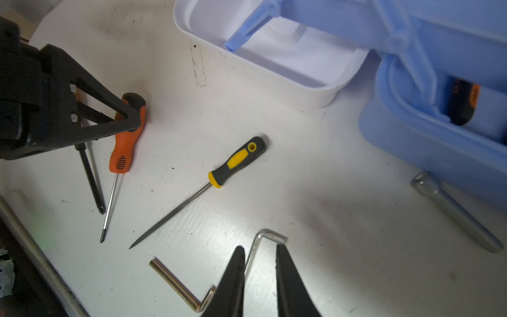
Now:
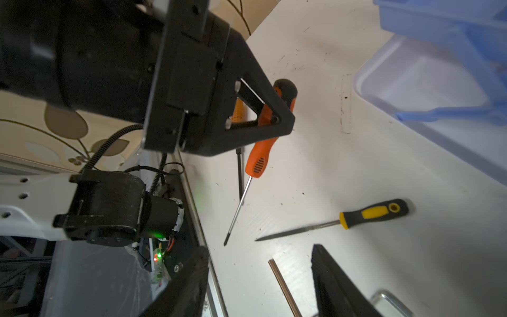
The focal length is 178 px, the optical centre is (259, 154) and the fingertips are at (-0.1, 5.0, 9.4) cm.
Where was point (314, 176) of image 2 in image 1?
[180, 144]
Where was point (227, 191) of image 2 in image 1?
[81, 203]
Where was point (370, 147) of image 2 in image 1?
[225, 95]
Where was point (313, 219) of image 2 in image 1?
[189, 192]
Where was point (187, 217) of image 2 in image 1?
[22, 267]
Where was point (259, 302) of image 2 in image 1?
[151, 315]
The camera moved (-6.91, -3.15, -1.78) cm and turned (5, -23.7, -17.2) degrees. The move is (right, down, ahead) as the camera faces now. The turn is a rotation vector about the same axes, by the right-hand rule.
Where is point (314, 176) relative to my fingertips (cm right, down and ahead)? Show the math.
Match in image 1: (180, 144)
Lens distortion: small
Without the rotation = (180, 144) rotated by (-5, 23.7, 17.2) degrees = (261, 149)
Shift in x = 261 − 314 = -53 px
Pixels from centre = 261 − 259 = 2 px
Depth = (focal length × move right − pixels from centre × move ahead) / shift = (178 × (-6.91) − 2 × (-1.78)) / (-53) = (-1229.98 − (-3.56)) / (-53) = -1226.42 / (-53) = 23.1 cm
Right of the camera ≈ 7.2 cm
Down from the camera ≈ 2.7 cm
Offset = (right, down, depth) − fingertips = (7.2, 2.7, 23.1) − (-0.1, 5.0, 9.4) = (7.3, -2.3, 13.7) cm
Between the fingers? no
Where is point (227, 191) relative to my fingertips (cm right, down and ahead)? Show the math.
Match in image 1: (81, 203)
Lens distortion: small
Without the rotation = (81, 203) rotated by (-5, 23.7, 17.2) degrees = (181, 173)
Shift in x = 181 − 227 = -46 px
Pixels from centre = 181 − 259 = -78 px
Depth = (focal length × move right − pixels from centre × move ahead) / shift = (178 × (-6.91) − (-78) × (-1.78)) / (-46) = (-1229.98 − 138.84) / (-46) = -1368.82 / (-46) = 29.8 cm
Right of the camera ≈ -5.3 cm
Down from the camera ≈ 5.8 cm
Offset = (right, down, depth) − fingertips = (-5.3, 5.8, 29.8) − (-0.1, 5.0, 9.4) = (-5.2, 0.8, 20.4) cm
Between the fingers? no
